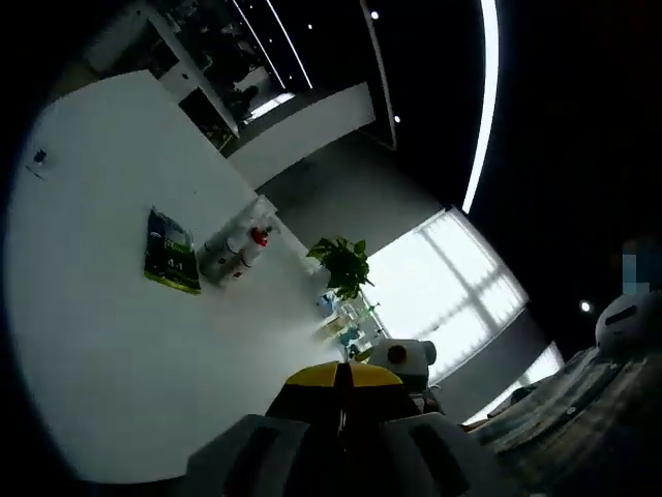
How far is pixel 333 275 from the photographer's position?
1.16 metres

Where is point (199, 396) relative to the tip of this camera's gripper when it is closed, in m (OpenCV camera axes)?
(-0.176, 0.118, 0.068)

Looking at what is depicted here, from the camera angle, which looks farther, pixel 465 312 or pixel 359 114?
pixel 359 114

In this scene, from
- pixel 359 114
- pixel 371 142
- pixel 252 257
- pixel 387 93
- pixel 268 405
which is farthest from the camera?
pixel 371 142

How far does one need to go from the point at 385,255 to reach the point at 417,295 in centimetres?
65.0

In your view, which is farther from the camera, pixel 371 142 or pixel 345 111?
pixel 371 142

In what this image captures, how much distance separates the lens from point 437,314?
230.9cm

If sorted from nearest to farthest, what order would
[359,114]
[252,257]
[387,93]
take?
1. [252,257]
2. [387,93]
3. [359,114]

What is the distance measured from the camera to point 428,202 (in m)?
2.82

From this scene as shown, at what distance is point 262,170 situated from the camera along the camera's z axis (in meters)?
2.66

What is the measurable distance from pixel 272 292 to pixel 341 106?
2762 mm

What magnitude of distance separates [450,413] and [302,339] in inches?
90.77

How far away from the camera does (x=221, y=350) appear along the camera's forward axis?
293mm

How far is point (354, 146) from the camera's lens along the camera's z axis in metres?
3.50

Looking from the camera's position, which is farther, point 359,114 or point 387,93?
point 359,114

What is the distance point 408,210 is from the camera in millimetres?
2845

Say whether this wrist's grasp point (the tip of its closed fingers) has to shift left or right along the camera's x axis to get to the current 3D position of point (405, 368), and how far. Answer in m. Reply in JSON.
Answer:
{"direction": "right", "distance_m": 0.078}

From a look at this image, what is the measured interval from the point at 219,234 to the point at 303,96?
116.91 inches

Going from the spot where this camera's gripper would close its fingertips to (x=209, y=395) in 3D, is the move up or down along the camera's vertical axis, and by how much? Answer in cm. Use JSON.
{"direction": "down", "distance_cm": 12.5}

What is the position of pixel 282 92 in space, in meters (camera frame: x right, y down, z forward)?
(-1.655, -4.831, 4.694)

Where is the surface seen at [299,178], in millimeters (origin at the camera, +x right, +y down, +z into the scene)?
(-700, -1409, 3464)

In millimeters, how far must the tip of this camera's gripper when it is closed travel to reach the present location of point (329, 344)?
775

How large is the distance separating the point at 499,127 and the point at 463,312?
2070 mm

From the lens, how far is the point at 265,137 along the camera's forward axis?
2288 mm

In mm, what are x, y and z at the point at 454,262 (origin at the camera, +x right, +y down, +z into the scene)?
(1415, 5, 2462)

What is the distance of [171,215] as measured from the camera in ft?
1.10

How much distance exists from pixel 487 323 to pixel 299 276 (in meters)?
2.29
